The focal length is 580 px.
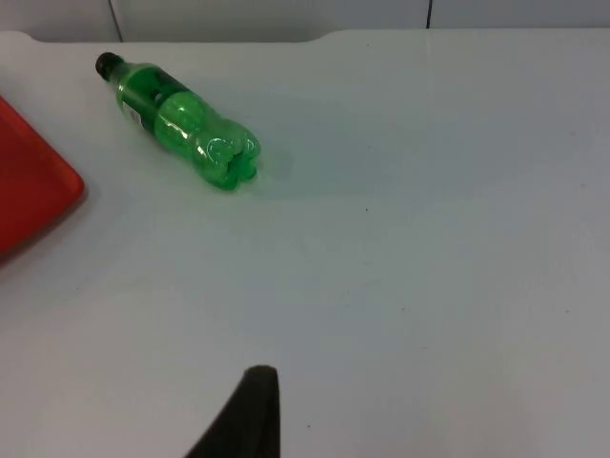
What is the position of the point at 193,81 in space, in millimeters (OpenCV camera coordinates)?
(-128, -190, 675)

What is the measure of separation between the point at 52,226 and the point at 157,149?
130 mm

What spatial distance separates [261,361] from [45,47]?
1.764ft

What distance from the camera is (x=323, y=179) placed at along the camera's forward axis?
0.561 metres

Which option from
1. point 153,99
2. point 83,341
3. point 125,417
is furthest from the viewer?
point 153,99

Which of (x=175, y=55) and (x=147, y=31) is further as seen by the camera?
(x=147, y=31)

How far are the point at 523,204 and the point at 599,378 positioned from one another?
6.76 inches

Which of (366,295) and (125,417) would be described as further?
(366,295)

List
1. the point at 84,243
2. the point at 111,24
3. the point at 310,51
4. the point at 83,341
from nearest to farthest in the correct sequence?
the point at 83,341, the point at 84,243, the point at 310,51, the point at 111,24

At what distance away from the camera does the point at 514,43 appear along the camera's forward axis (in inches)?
27.28

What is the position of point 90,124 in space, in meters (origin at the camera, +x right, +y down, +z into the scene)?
(-0.231, -0.131, 0.632)

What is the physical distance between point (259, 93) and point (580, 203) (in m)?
0.351

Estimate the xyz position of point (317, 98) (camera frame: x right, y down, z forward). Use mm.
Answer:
(15, -162, 643)

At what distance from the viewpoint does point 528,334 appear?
44.1 centimetres

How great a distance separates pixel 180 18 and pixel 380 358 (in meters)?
0.528

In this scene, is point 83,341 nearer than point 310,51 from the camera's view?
Yes

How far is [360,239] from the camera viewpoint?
0.509m

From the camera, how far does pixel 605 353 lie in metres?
0.428

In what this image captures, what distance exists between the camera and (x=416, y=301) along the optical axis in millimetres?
465

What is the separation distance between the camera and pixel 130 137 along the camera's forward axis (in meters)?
0.614

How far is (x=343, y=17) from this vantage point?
0.729 meters

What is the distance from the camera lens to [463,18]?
0.724 metres

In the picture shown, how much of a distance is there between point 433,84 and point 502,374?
355 mm
